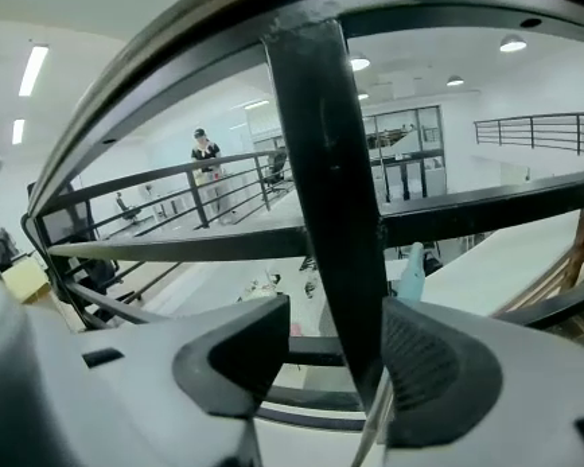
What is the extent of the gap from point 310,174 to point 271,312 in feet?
0.319

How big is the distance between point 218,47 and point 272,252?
182 millimetres

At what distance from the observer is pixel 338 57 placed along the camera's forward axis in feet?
0.336

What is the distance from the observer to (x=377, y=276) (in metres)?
0.165

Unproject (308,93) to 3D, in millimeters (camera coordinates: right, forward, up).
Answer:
(9, 120, 96)

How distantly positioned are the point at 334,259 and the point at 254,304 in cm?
8.5

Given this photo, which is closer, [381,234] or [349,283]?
[381,234]

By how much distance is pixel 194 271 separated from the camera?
6.112 feet

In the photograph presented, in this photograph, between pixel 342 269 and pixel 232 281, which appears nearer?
pixel 342 269

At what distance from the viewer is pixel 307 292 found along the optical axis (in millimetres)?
4136

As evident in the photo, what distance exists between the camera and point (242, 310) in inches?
3.94

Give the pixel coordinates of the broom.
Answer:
(378, 407)

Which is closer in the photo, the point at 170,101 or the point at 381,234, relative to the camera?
the point at 381,234

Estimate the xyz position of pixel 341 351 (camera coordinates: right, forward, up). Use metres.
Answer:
(0.059, 0.251, -0.158)

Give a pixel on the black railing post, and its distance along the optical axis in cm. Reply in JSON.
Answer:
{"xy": [329, 172], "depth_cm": 14.0}

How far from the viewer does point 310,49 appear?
0.105 meters

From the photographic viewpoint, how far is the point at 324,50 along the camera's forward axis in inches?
4.04

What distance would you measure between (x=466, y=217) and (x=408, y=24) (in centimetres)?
16.1

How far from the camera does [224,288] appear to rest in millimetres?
1909
